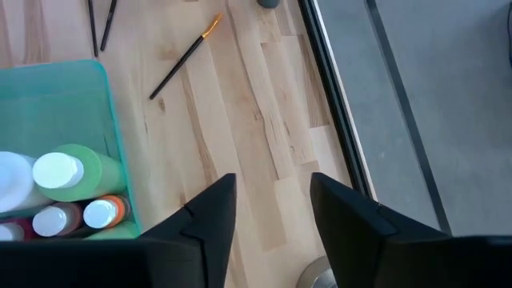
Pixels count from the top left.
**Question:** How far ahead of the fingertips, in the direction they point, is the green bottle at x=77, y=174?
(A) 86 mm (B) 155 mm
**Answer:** A

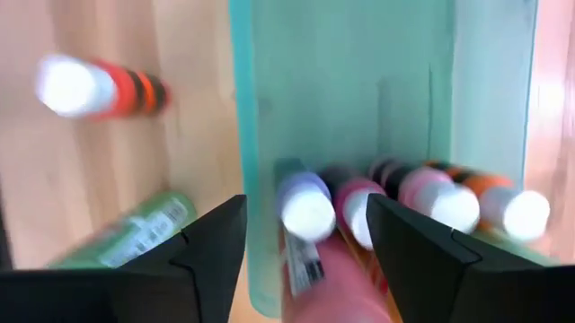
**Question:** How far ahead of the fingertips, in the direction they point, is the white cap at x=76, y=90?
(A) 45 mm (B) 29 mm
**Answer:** A

